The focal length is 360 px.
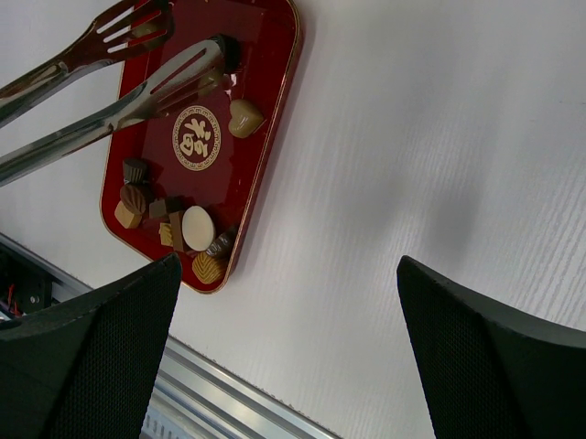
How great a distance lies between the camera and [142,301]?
112 mm

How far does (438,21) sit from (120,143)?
286 mm

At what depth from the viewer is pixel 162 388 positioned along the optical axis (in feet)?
1.234

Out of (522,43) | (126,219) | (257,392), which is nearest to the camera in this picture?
(522,43)

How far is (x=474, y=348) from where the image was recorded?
0.282ft

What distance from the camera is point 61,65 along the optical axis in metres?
0.194

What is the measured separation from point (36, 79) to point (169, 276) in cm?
14.4

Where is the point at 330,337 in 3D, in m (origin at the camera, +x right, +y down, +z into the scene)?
(0.028, 0.091, 0.275)

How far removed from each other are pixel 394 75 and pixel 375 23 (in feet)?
0.119

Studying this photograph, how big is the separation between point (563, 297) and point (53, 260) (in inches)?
20.34

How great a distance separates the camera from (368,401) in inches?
10.52

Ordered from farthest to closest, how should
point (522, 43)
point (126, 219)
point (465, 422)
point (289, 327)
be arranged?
point (126, 219)
point (289, 327)
point (522, 43)
point (465, 422)

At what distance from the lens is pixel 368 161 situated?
0.245 m

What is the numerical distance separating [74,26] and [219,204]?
25.8cm

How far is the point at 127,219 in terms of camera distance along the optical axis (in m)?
0.348

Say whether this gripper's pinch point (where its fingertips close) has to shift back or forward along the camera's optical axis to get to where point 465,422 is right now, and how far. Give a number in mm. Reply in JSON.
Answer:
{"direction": "back", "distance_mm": 59}

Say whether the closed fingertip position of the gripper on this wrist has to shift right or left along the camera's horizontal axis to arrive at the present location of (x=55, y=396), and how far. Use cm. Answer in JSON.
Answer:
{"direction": "left", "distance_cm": 4.6}

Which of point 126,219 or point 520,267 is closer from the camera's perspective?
point 520,267

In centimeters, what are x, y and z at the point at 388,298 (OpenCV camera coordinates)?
(6.6, 5.6, 25.0)

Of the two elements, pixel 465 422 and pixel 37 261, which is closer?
pixel 465 422

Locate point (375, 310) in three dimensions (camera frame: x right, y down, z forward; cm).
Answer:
(5.8, 6.5, 25.6)

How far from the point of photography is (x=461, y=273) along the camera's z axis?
8.88 inches

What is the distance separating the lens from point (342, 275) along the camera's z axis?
0.867 ft

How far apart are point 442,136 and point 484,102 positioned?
29mm

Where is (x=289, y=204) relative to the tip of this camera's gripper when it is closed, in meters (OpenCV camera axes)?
(-0.001, -0.029, 0.128)

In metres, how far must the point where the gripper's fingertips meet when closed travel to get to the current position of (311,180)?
0.127
